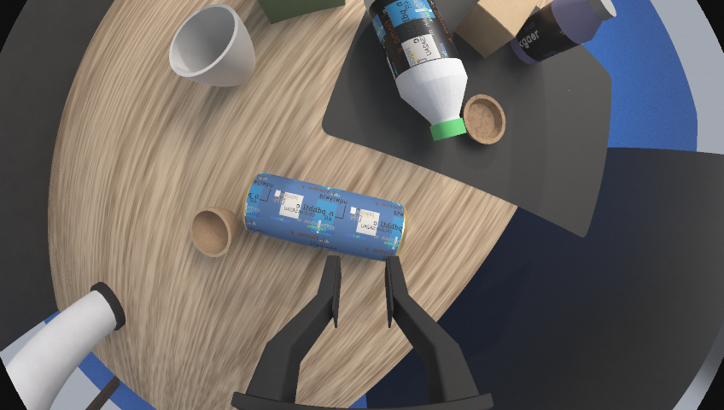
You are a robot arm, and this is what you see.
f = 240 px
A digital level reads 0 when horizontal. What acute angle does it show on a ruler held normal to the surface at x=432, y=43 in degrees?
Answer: about 87 deg
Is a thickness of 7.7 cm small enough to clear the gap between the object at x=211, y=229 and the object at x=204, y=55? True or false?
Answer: true
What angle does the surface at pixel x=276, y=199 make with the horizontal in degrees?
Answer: about 25 deg
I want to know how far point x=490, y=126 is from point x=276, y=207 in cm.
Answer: about 22.2 cm
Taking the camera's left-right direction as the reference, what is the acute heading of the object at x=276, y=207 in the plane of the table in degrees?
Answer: about 13 deg
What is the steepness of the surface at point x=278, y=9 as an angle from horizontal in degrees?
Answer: about 90 deg
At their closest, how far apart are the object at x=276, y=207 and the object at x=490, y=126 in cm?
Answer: about 9.7 cm
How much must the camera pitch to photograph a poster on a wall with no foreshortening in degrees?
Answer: about 80 deg
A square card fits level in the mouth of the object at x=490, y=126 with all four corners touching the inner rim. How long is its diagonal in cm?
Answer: about 4.3 cm
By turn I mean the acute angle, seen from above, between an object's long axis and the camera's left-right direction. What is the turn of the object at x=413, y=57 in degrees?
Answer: about 72 deg
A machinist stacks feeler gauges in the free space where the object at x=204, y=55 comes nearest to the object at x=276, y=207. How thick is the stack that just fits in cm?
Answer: about 8.8 cm
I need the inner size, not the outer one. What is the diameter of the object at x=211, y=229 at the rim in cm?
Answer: about 4.2 cm
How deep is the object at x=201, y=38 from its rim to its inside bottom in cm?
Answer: about 7.3 cm
